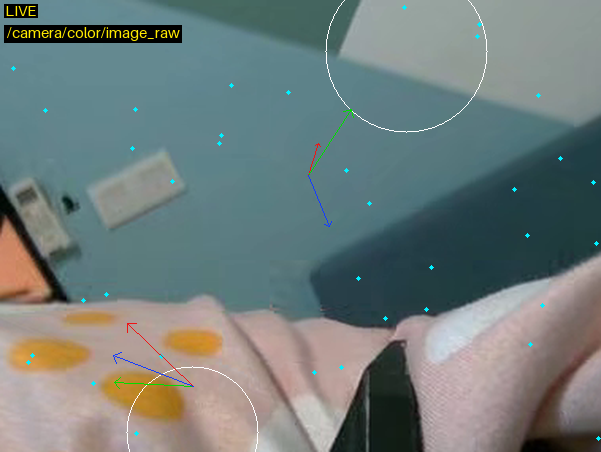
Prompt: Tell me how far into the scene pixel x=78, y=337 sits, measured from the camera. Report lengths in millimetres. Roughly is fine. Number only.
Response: 133

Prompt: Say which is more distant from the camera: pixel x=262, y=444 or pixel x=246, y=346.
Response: pixel x=246, y=346

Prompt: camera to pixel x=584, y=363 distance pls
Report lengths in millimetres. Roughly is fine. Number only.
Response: 70

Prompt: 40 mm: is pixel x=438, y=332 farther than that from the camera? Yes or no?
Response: yes

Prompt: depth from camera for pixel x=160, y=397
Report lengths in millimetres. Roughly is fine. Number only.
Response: 109

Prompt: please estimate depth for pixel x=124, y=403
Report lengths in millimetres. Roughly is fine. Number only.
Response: 105

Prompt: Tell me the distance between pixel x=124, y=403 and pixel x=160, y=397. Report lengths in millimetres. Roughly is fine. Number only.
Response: 6

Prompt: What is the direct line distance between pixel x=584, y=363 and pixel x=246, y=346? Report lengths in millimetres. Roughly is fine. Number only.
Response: 73

